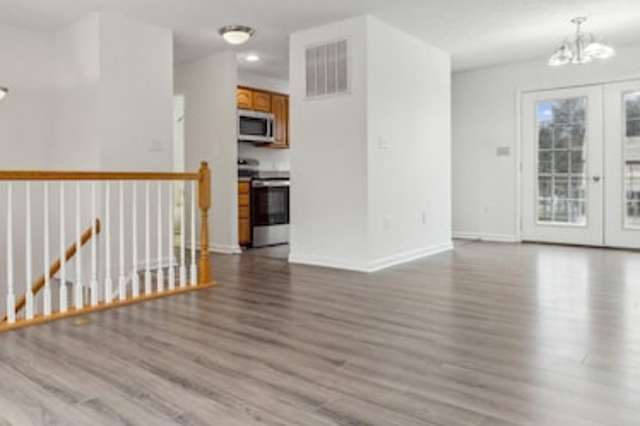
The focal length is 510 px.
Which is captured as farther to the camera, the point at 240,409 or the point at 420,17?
the point at 420,17

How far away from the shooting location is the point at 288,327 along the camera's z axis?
3.17 metres

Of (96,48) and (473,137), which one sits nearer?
(96,48)

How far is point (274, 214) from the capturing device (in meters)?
6.96

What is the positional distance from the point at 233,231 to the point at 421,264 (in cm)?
223

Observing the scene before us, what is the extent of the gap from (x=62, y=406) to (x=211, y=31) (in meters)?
4.12

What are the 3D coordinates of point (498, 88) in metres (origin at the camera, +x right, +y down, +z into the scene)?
(2.46, -1.78, 7.45)

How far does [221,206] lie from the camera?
6250 millimetres

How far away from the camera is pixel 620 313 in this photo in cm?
372

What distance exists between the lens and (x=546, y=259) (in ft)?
19.7

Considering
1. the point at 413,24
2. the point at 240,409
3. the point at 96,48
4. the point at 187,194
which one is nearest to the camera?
the point at 240,409

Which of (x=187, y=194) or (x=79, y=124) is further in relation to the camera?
(x=187, y=194)

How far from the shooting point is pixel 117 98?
4.52m

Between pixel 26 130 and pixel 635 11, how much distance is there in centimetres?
598

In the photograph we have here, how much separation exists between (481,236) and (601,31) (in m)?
3.08

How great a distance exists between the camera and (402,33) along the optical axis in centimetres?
546

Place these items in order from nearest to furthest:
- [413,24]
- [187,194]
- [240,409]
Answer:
[240,409]
[413,24]
[187,194]

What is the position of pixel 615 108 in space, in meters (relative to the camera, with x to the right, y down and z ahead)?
(3.56, -1.32, 6.74)

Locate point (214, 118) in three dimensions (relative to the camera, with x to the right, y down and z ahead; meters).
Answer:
(-1.34, -1.19, 6.21)

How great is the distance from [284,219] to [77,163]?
124 inches

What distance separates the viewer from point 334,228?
205 inches

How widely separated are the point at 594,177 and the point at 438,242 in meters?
2.20

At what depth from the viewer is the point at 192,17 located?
4.61 metres
